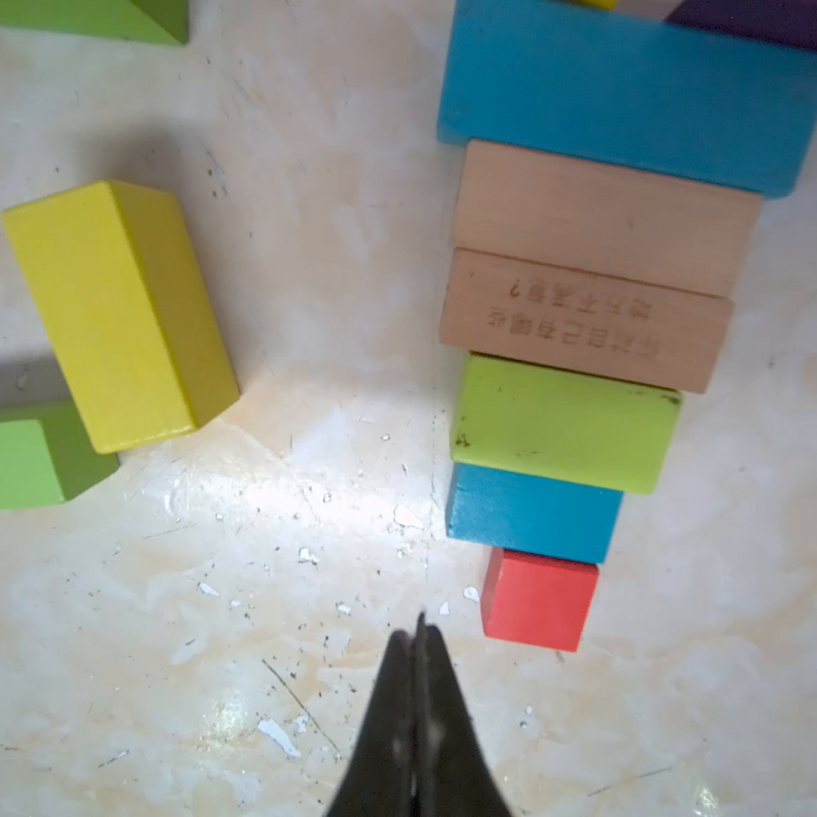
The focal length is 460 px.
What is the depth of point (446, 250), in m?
0.135
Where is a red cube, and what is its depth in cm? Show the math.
Location: (539, 600)
Endpoints: (529, 645), (545, 557)
Apparent size = √((545 − 529)² + (645 − 557)²) = 89 px
Real size ≈ 2.9 cm
Depth = focal length × real size / apparent size = 460 × 2.9 / 89 = 15.0 cm
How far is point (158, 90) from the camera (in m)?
0.127
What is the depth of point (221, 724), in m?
0.183
